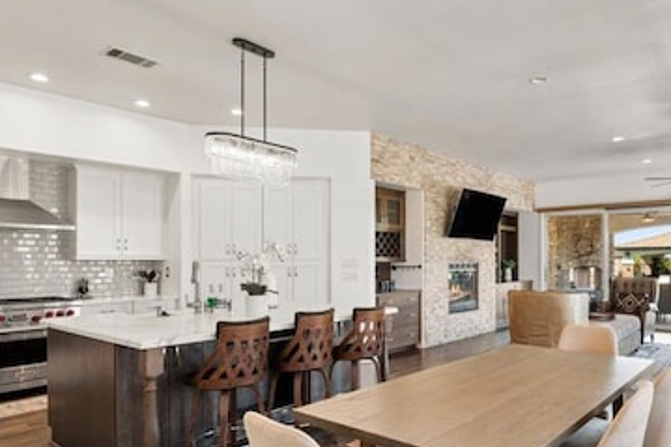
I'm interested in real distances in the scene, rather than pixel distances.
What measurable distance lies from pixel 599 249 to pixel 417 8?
7.49 metres

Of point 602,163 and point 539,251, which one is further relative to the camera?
point 539,251

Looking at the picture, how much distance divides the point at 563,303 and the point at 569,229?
14.2ft

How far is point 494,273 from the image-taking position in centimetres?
876

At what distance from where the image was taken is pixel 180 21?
3591mm

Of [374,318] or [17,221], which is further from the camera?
[17,221]

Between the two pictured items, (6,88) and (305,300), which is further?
(305,300)

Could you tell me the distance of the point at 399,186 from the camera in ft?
23.1

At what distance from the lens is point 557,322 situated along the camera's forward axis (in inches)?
226

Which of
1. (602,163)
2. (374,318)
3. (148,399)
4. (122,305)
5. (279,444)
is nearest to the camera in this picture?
(279,444)

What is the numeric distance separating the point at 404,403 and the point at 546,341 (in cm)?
454

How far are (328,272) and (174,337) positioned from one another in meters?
3.13

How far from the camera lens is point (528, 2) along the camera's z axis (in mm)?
2980

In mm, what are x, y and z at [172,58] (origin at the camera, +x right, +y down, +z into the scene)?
(-1163, -1213, 4245)

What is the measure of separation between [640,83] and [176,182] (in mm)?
4841

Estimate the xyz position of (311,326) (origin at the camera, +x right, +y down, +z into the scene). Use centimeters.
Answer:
(-14, 70, 356)

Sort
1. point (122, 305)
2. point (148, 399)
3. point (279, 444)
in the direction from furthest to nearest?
point (122, 305), point (148, 399), point (279, 444)

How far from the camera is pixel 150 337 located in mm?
3109

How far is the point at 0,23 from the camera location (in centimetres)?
382

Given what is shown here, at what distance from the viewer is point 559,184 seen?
374 inches

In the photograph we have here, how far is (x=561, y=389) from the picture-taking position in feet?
6.72

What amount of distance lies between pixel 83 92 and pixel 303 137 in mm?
2139

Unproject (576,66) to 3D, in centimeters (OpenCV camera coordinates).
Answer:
(189, -123, 386)
